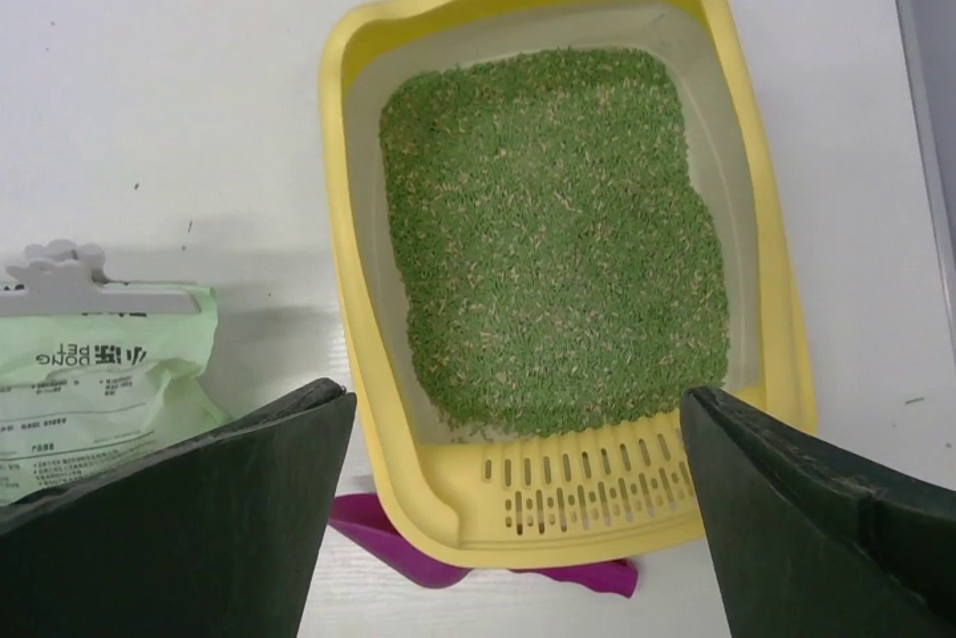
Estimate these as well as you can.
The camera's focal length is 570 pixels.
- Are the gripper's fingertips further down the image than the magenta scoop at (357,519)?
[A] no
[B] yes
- A
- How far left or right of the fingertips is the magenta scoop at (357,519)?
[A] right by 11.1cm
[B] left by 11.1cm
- B
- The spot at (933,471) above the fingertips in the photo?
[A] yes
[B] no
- B
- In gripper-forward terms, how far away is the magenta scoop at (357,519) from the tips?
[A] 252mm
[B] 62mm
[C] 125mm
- B
